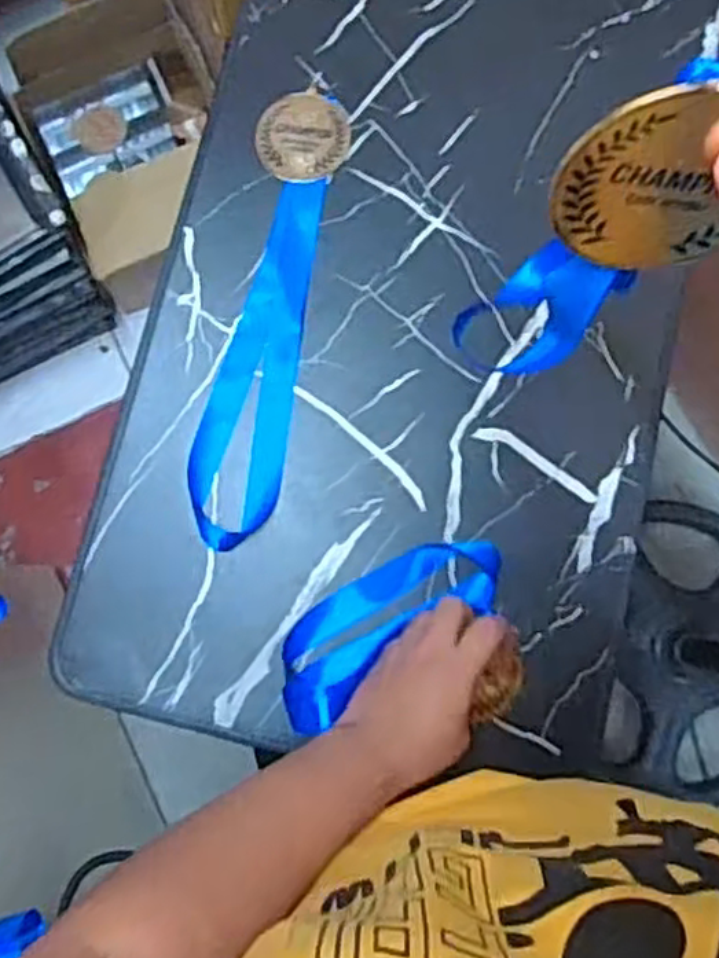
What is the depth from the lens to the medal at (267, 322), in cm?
69.4
